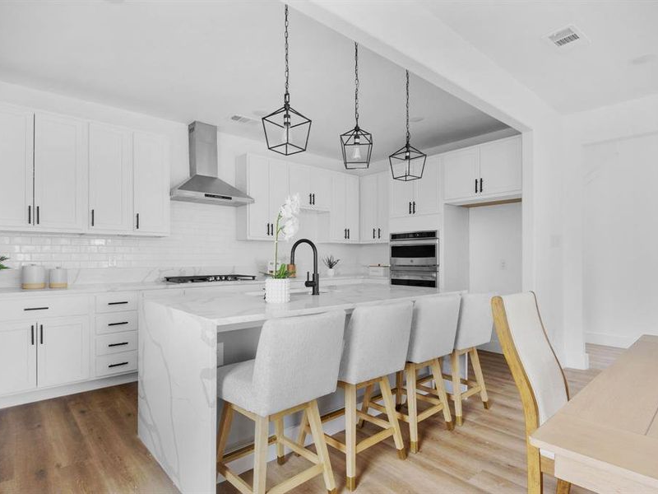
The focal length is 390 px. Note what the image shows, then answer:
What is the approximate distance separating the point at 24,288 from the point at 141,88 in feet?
6.77

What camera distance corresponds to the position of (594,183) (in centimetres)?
540

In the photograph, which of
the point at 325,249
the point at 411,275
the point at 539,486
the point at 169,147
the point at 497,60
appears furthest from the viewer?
the point at 325,249

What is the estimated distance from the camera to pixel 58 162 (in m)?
3.49

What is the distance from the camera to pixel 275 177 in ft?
16.8

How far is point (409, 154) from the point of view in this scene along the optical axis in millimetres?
3082

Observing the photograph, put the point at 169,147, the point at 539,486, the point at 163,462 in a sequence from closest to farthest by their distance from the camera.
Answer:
the point at 539,486
the point at 163,462
the point at 169,147

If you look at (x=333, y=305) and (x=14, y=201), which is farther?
(x=14, y=201)

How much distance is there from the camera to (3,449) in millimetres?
2372

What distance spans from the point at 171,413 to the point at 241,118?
3.36 meters

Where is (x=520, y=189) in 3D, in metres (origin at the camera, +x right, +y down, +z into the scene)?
(2.03, -0.61, 4.20)

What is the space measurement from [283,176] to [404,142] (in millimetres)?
1738

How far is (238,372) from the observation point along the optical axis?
1.85 meters

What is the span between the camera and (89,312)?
3391 millimetres

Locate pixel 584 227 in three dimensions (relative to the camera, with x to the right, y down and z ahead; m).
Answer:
(3.53, -0.27, 5.51)

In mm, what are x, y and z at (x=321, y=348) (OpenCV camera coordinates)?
(-36, 450, 1733)

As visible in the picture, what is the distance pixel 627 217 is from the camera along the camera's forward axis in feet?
16.9

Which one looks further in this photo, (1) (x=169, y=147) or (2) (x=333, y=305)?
(1) (x=169, y=147)

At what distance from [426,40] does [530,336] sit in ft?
6.35

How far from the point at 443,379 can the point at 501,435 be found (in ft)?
1.94

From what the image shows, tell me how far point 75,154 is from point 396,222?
12.5 ft

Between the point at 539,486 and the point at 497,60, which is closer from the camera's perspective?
the point at 539,486

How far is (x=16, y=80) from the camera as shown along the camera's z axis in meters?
3.40
